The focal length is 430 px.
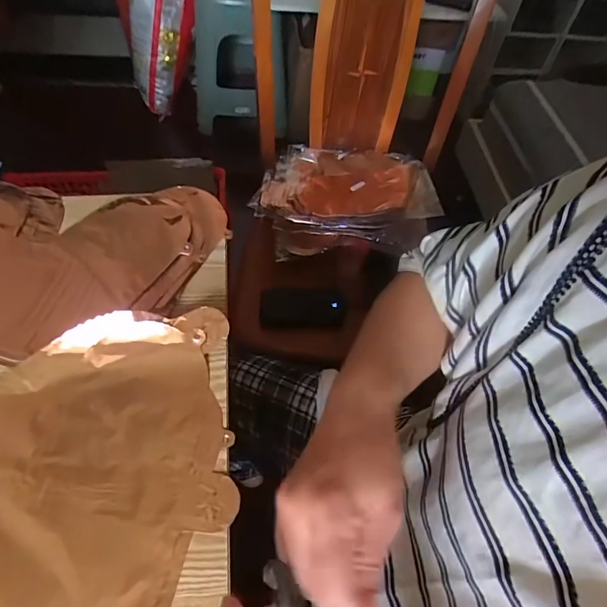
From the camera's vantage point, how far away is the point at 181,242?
52.9cm

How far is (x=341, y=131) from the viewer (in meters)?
1.036

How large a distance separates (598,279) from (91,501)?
0.362 meters

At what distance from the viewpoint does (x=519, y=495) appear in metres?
0.236

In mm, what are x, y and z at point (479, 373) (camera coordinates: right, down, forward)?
(128, 51, 309)

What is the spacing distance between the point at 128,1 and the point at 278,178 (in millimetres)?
1611

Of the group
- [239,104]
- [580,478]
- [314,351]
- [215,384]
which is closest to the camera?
[580,478]

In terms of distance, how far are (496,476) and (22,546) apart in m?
0.322

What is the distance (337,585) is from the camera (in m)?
0.212

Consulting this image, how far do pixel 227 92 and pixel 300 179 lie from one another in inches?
51.53

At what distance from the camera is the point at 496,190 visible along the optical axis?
176.1cm

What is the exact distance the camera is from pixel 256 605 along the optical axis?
56.5 centimetres

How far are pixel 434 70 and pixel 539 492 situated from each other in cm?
267.4

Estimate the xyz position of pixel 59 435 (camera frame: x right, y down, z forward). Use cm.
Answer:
(-19.5, 10.6, 34.1)

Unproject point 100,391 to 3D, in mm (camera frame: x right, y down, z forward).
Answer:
(-172, 74, 360)

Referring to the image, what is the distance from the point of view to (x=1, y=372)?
37.2cm

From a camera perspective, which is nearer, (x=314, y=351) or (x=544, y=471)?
(x=544, y=471)

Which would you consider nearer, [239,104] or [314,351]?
[314,351]

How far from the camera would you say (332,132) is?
1.029 meters

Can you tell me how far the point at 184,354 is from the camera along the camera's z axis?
14.86 inches

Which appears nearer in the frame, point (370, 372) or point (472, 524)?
point (472, 524)

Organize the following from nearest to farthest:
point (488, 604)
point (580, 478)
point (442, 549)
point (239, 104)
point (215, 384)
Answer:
point (580, 478)
point (488, 604)
point (442, 549)
point (215, 384)
point (239, 104)

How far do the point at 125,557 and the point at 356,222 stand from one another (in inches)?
26.60
